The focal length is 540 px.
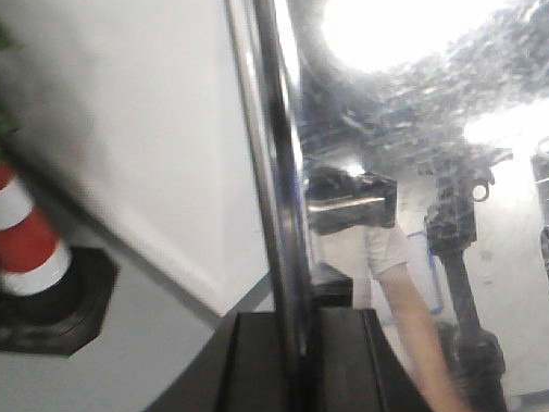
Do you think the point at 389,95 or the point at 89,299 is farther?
the point at 89,299

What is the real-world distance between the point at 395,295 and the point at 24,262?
116.9 centimetres

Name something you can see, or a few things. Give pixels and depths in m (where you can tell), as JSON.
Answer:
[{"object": "tray", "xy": [444, 117], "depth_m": 0.150}, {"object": "cone", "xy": [15, 247], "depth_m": 1.157}, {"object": "white wall", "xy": [120, 117]}]

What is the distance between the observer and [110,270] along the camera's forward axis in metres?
1.178

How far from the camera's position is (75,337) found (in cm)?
105.5

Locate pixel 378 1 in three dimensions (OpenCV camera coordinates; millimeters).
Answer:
(28, -54, 141)

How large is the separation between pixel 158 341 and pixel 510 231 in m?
1.025

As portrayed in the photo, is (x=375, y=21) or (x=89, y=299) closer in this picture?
(x=375, y=21)

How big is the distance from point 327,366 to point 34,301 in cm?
120.4

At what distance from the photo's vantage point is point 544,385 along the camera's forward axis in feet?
0.553

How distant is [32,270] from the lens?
117.8cm

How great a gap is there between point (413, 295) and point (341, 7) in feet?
0.273

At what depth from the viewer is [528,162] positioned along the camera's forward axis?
0.156m

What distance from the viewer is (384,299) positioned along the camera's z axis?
151 millimetres

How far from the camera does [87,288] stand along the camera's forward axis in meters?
1.206

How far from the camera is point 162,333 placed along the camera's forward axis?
1.107 m

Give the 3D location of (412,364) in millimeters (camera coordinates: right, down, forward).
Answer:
(40, 46, 159)
